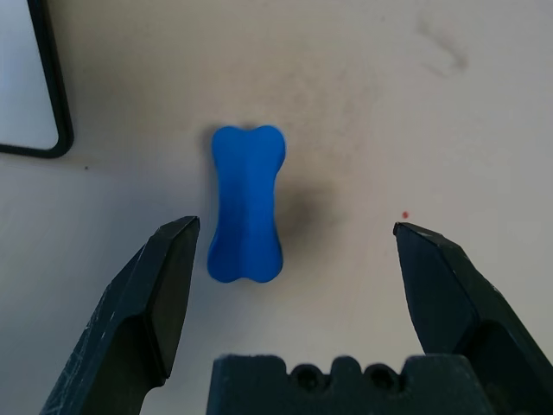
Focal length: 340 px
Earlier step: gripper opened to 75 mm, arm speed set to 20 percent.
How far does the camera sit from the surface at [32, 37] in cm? 13.1 cm.
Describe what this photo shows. A blue, bone-shaped item lies on a pale, lightly smudged surface. The corner of a grey panel with a black rim shows at the upper left, and dark hardware reaches in from the bottom and sides.
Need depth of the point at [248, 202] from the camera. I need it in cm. 15.1 cm.
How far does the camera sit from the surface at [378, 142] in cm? 16.4 cm.
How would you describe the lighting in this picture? Soft and a little dim
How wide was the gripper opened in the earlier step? The gripper was opened to 75 mm.
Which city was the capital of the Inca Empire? Cusco
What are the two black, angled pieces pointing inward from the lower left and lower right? They are the jaws of the gripper.
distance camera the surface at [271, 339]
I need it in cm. 15.8 cm.
